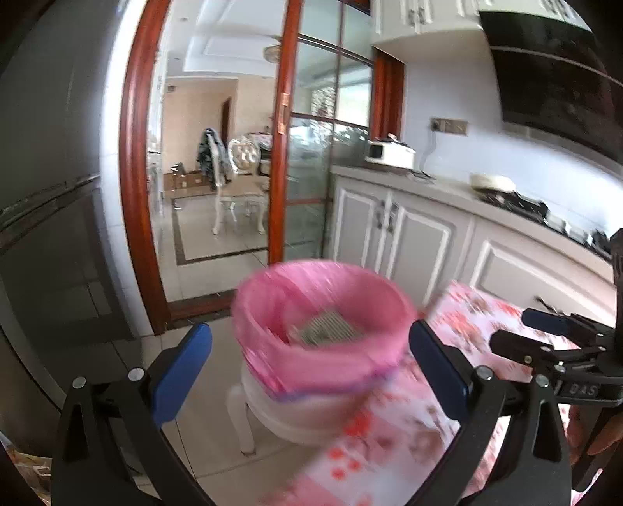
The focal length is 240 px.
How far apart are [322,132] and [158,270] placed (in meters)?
1.175

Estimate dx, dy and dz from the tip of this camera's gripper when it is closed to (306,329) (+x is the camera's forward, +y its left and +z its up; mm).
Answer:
(263, 7, -89)

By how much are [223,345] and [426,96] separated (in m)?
1.858

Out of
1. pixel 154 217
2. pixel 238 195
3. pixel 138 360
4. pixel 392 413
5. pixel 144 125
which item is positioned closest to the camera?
pixel 392 413

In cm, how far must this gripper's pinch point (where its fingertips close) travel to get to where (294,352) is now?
12.6

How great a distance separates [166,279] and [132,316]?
631 millimetres

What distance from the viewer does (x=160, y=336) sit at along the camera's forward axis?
1.021 meters

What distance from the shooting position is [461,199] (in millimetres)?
659

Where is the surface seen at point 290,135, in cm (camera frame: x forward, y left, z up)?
(116.8, 10.8, 64.6)

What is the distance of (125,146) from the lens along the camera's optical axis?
2.139 feet

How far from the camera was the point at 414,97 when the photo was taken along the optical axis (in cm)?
122.3

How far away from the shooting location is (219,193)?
2.252m

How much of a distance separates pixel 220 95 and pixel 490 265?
18.599 ft

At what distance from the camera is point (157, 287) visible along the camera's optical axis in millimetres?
1018

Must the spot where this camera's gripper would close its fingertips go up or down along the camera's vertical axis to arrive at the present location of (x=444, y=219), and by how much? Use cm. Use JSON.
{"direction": "up", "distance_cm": 16.6}

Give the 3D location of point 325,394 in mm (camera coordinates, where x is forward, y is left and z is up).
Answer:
(258, -18, -168)

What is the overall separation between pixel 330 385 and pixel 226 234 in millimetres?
2385

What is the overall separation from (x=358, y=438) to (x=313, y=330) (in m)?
0.208

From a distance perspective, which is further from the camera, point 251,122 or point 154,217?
point 251,122

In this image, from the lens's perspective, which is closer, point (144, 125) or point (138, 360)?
point (144, 125)

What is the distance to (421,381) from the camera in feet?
0.911

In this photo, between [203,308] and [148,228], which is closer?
[148,228]

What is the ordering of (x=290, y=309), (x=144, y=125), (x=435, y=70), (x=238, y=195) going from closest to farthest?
(x=290, y=309) < (x=144, y=125) < (x=435, y=70) < (x=238, y=195)

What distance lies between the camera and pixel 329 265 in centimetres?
43.7

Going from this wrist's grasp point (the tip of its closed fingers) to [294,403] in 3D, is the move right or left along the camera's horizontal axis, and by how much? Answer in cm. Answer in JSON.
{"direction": "left", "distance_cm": 2.2}

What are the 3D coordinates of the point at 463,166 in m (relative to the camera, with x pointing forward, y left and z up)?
(1.093, -0.866, 0.511)

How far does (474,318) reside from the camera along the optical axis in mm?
405
